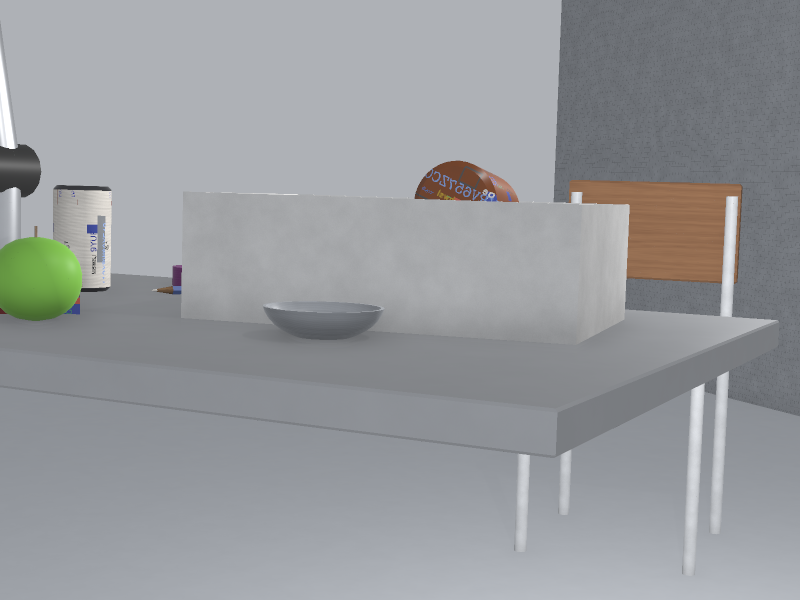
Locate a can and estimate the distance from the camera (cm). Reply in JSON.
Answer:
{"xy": [85, 230], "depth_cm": 145.5}

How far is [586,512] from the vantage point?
326.6cm

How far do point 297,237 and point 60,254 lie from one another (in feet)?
0.69

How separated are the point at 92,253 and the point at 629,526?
2010mm

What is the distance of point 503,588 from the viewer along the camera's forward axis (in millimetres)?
2612

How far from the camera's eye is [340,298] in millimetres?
1154

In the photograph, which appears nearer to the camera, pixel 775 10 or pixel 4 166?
pixel 4 166

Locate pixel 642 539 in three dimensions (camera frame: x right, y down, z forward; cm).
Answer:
(57.7, 57.0, 302.2)

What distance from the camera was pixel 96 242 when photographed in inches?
57.59

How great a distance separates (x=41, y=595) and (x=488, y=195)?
5.405ft

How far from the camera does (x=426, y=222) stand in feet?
3.68

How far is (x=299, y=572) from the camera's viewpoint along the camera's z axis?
2678 millimetres

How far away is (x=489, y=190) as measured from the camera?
119.7cm

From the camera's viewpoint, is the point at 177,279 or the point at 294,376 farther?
the point at 177,279

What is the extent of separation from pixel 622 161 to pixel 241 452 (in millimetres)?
2839

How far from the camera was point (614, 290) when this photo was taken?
126.1 centimetres

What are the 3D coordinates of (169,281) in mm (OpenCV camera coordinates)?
(-303, -24, 1667)

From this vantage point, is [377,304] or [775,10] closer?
[377,304]
